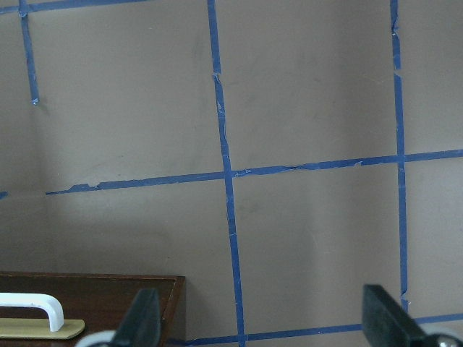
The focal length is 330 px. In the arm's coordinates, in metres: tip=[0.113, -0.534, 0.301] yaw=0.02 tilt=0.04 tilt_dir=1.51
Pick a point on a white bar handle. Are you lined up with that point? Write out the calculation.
White bar handle: pixel (44, 301)
Going straight down, the gripper lands at: (242, 204)
Gap right in the picture ≈ -0.187 m
Gap up in the picture ≈ -0.064 m
Picture right, in the arm's axes = (cos(yaw), sin(yaw)) = (cos(0.02), sin(0.02)) = (1.000, 0.020)
Picture up, in the arm's axes = (-sin(yaw), cos(yaw)) = (-0.020, 1.000)
Move = gap right × picture right + gap up × picture up = -0.187 × (1.000, 0.020) + (-0.064) × (-0.020, 1.000) = (-0.186, -0.068) m
Goal = tip + move = (0.113, -0.534) + (-0.186, -0.068) = (-0.073, -0.602) m
Distance to move = √((-0.186)² + (-0.068)²) = 0.198 m
Lined up (within 0.02 m)? 0.198 ≥ 0.02, so no
